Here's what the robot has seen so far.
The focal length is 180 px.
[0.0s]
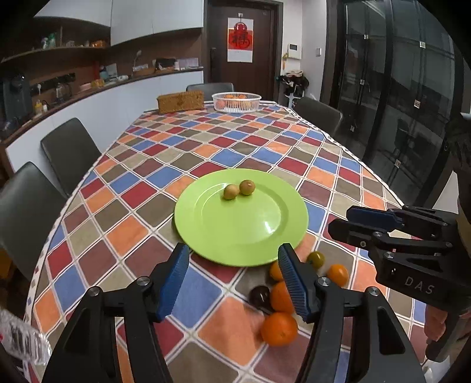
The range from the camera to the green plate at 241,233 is 28 centimeters.
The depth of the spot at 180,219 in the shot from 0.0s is 27 centimeters.
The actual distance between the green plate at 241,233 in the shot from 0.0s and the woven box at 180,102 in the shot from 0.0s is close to 86 centimeters.
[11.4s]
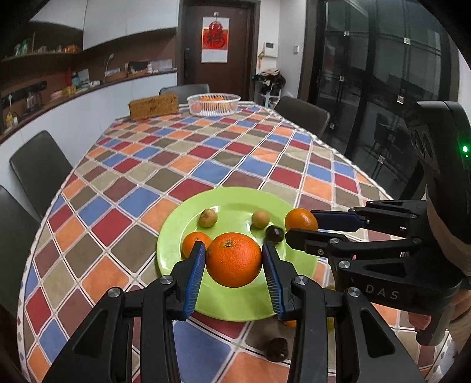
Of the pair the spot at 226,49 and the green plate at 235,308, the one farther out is the spot at 226,49.
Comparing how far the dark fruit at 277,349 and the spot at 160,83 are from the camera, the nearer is the dark fruit at 277,349.
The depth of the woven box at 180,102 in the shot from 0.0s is 84 centimeters.
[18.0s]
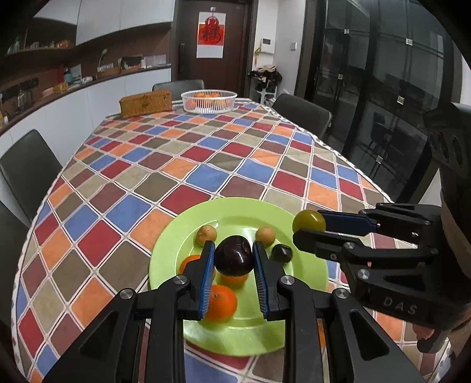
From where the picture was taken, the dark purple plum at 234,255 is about 11 centimeters away.
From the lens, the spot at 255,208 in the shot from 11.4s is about 30 centimeters away.
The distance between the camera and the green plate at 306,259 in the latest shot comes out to 22 centimeters.
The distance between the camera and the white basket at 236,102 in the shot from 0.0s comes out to 82 centimeters.
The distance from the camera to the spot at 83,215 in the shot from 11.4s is 28 centimeters.
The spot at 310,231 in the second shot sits 13 centimeters from the camera.
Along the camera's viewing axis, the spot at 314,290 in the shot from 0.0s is 7 centimeters out.
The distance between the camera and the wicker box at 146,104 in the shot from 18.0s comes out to 68 centimeters.
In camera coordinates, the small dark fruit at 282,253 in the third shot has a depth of 21 centimeters.
